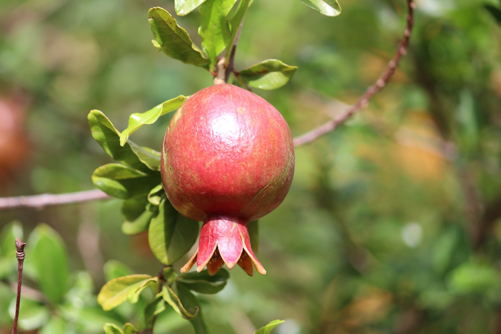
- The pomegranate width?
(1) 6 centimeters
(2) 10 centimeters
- 1
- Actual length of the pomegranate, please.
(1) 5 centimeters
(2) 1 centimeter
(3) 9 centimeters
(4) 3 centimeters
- 3
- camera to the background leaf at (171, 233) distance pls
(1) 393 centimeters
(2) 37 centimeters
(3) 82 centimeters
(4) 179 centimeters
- 2
